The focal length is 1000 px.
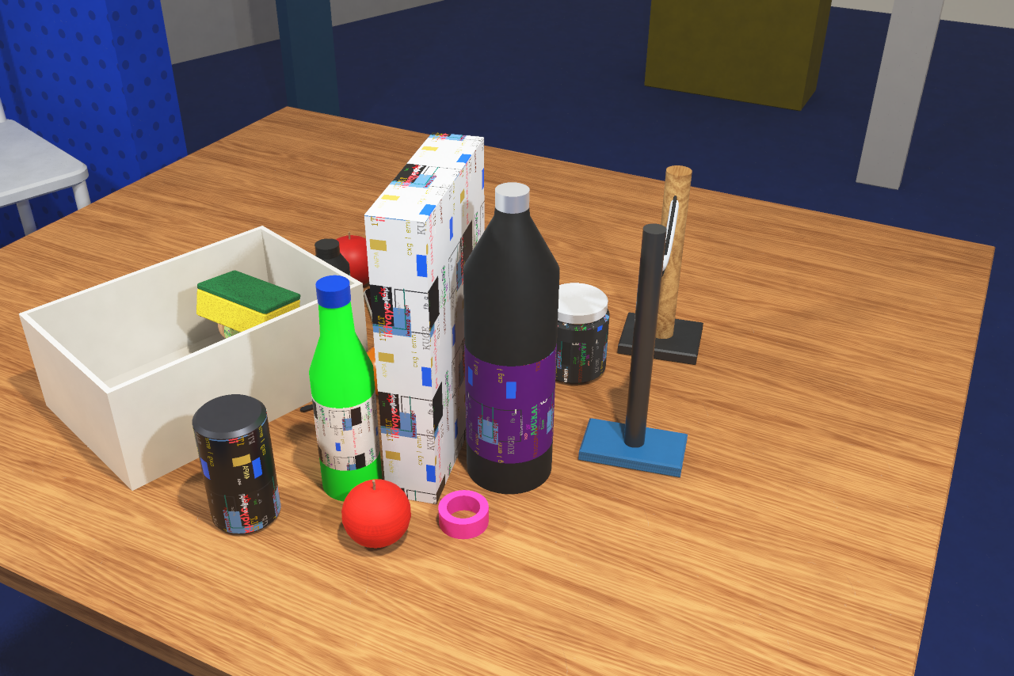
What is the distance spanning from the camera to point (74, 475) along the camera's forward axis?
39.95 inches

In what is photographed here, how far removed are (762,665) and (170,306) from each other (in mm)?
765

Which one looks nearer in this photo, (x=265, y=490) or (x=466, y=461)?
(x=265, y=490)

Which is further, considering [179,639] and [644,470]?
[644,470]

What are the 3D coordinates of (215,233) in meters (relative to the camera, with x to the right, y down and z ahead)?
(-0.431, -0.154, 1.472)

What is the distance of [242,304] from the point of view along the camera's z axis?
1.093 meters

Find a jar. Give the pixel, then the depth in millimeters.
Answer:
(581, 333), 1112 millimeters

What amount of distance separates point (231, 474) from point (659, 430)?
44.2 centimetres

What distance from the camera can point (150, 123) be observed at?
229.2cm

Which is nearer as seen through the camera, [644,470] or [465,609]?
[465,609]

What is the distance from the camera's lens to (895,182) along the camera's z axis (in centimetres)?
308.7

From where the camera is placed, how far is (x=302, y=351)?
1085 millimetres

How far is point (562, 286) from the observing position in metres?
1.152

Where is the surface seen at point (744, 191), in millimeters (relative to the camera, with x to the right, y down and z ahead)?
(734, -452, 3081)

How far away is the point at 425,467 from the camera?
3.145 ft

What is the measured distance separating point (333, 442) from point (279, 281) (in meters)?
0.359

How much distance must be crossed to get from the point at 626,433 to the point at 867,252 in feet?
2.000

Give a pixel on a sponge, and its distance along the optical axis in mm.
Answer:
[242, 301], 1093 mm

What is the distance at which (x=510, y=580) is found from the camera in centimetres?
89.8
